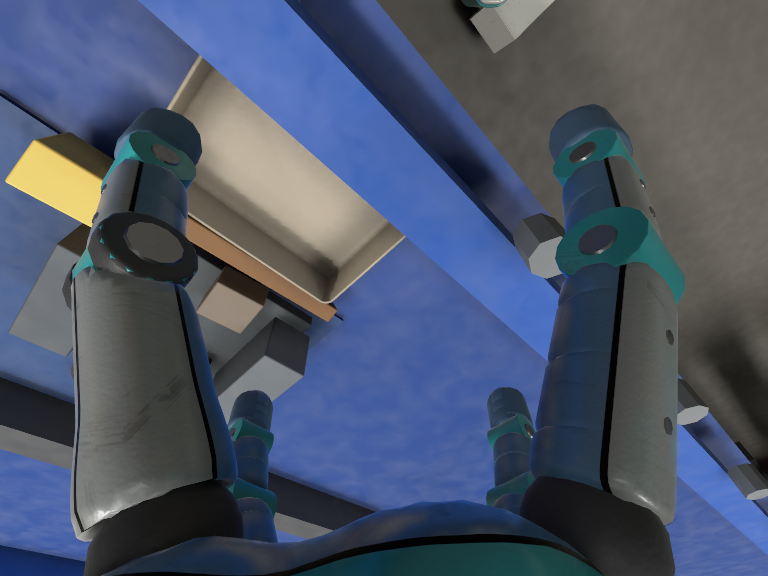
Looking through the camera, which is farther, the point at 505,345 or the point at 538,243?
the point at 505,345

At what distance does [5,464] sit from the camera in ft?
2.030

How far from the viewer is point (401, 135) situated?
0.898ft

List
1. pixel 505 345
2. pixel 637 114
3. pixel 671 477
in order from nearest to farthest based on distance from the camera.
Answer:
pixel 671 477, pixel 505 345, pixel 637 114

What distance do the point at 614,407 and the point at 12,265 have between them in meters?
0.534

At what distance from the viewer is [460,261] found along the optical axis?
344 millimetres

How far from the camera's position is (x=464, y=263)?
0.345 metres

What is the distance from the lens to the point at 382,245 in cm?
35.8

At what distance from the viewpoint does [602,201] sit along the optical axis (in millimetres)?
67

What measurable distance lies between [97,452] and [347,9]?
32.3 centimetres

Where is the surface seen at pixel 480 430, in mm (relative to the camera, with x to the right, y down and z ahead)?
(161, 238, 625)

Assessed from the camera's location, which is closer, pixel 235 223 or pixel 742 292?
pixel 235 223

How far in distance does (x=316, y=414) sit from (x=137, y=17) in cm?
50.1

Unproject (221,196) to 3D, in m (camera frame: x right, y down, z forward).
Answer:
(-0.153, -0.086, 0.354)

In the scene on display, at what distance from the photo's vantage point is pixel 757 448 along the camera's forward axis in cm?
245.6

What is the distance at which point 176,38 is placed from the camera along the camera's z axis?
281 mm

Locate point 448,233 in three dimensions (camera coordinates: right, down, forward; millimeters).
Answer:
(56, -47, 325)

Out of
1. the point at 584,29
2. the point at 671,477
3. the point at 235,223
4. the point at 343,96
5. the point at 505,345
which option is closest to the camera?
the point at 671,477

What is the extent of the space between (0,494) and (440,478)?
80.3cm

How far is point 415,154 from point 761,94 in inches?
58.19

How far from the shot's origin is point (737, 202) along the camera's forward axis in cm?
134.6

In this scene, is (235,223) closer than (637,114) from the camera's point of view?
Yes

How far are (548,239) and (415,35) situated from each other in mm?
952
